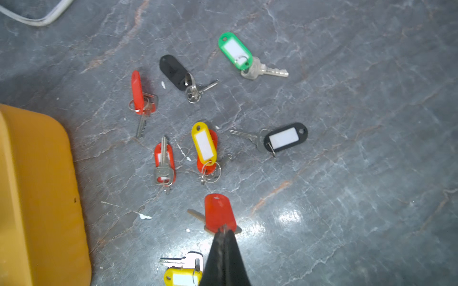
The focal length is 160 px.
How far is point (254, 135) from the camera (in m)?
0.184
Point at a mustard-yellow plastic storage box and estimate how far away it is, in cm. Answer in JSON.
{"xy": [43, 243], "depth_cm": 14.1}
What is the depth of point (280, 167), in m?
0.180
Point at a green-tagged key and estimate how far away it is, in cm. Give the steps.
Pixel: (232, 48)
Edge pixels: (221, 35), (249, 66)
Size in the image = sqrt((249 - 221)^2 + (66 - 35)^2) = 42 px
Actual size ≈ 5.0 cm
Depth = focal length * actual size / size in the image = 160 * 5.0 / 42 = 19.0 cm
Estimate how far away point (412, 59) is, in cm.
17.1
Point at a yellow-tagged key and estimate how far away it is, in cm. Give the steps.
Pixel: (204, 144)
Edge pixels: (197, 122), (210, 165)
Size in the image = sqrt((210 - 197)^2 + (165 - 122)^2) = 45 px
Actual size ≈ 4.9 cm
Depth = focal length * actual size / size in the image = 160 * 4.9 / 45 = 17.4 cm
